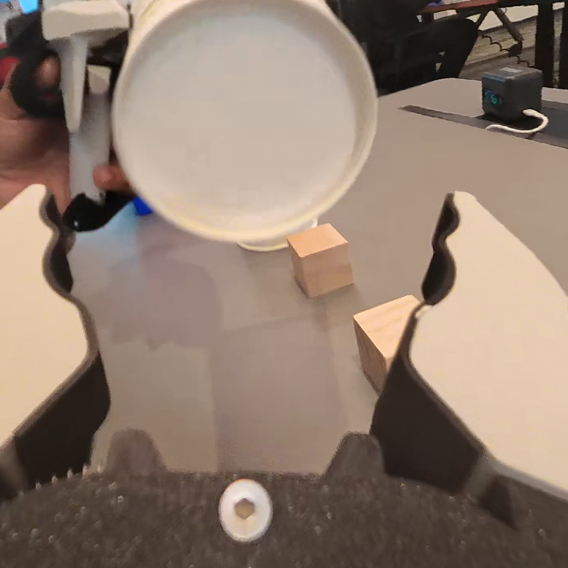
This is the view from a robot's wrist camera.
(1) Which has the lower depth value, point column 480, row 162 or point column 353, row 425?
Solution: Point column 353, row 425.
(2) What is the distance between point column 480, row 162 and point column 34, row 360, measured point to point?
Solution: 523 millimetres.
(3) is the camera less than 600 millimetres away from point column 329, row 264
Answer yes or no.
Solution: Yes.
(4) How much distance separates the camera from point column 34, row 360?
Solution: 70 millimetres.
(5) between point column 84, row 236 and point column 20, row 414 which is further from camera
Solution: Point column 84, row 236.
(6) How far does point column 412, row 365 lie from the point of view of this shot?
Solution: 76 millimetres.
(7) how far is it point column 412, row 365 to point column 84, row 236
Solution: 569 millimetres.
